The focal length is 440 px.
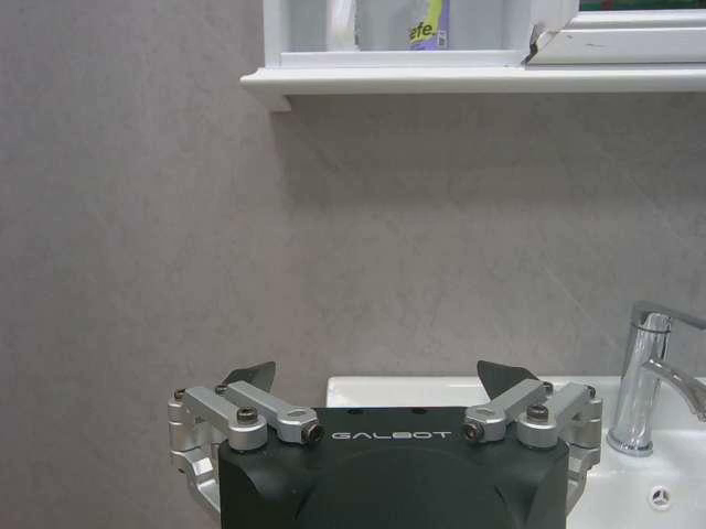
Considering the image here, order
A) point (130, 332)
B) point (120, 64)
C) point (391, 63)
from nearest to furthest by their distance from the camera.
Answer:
1. point (391, 63)
2. point (120, 64)
3. point (130, 332)

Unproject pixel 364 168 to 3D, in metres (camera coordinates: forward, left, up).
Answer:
(0.573, -0.013, 0.136)

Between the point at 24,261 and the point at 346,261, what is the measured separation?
1.506ft

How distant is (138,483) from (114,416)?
11.5cm

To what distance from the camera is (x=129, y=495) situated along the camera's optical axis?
669 mm

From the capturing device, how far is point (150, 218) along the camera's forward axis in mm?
596

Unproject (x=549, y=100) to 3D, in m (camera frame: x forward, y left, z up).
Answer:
(0.552, -0.250, 0.218)

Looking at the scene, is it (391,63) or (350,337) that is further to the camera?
(350,337)

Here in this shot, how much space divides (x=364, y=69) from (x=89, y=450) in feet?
2.199

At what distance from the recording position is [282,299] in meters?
0.608

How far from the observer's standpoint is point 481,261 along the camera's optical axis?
1.932 ft

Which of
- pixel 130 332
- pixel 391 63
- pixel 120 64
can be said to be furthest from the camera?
pixel 130 332

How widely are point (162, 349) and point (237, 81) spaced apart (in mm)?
389

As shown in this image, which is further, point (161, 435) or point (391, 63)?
point (161, 435)

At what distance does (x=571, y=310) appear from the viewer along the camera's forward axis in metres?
0.597

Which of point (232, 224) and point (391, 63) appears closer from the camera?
point (391, 63)

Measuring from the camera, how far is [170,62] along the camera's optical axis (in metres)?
0.561

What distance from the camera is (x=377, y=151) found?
1.866 feet

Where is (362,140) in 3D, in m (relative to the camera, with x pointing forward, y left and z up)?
(0.567, -0.010, 0.170)

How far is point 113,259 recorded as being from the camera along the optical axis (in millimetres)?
607

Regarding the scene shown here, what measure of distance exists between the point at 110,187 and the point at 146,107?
12.0 centimetres

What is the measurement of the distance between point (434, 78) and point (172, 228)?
39.1 centimetres

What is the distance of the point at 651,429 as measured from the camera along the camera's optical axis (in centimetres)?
54.2
